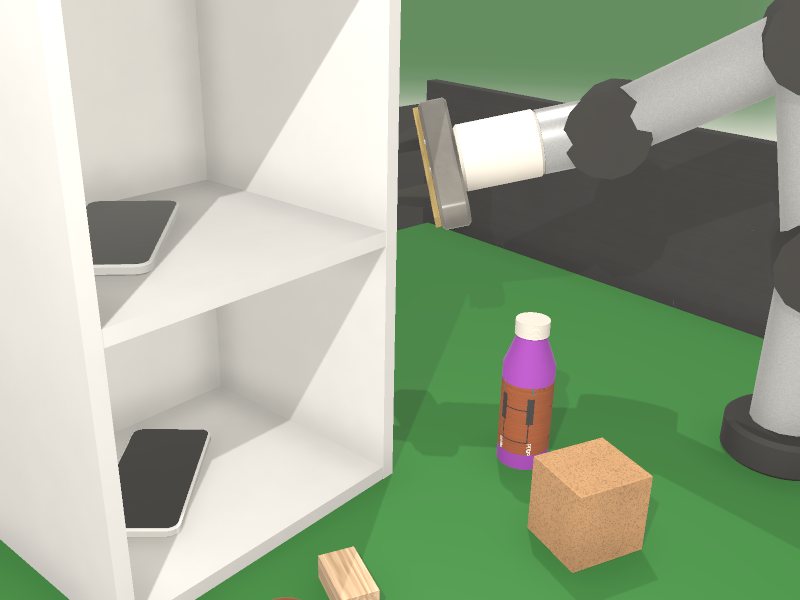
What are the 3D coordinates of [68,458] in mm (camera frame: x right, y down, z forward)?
(-210, 100, 556)

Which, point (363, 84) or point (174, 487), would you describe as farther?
point (174, 487)

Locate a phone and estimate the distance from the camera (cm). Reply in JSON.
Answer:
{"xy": [128, 235], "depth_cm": 63.4}

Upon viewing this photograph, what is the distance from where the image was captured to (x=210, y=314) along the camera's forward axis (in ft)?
2.814

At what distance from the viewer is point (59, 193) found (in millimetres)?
466

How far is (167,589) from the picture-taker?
61.7cm

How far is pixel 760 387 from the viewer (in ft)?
2.594

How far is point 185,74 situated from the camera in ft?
2.502

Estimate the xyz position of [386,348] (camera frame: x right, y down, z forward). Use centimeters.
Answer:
(-1.1, 4.0, 72.1)

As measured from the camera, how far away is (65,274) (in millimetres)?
488

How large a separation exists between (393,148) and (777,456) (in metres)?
0.433

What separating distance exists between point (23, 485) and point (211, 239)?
219mm

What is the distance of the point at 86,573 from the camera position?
59.0 centimetres

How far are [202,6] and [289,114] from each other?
0.426ft

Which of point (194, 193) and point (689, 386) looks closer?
point (194, 193)

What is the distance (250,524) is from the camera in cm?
68.7

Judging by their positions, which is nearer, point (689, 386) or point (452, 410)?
point (452, 410)

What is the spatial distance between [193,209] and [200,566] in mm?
283
